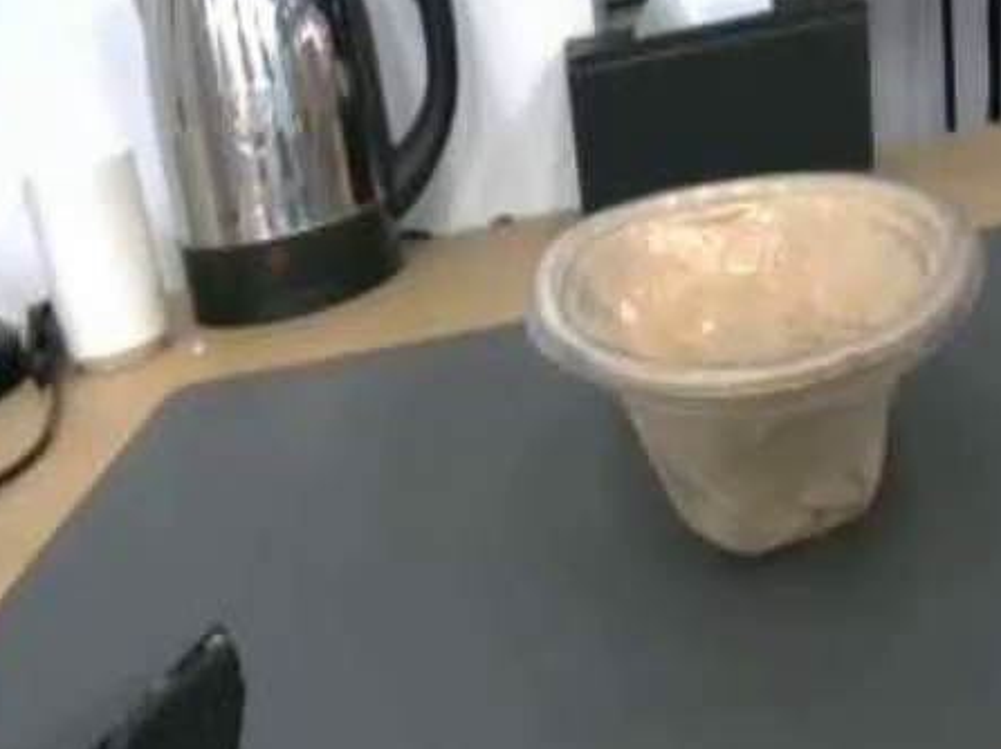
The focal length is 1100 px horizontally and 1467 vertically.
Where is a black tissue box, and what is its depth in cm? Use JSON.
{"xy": [764, 90], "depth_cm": 72.0}
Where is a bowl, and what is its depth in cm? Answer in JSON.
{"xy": [755, 315], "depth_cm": 44.3}
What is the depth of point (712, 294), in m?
0.452
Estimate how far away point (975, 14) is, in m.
2.903
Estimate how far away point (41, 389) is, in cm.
68.6
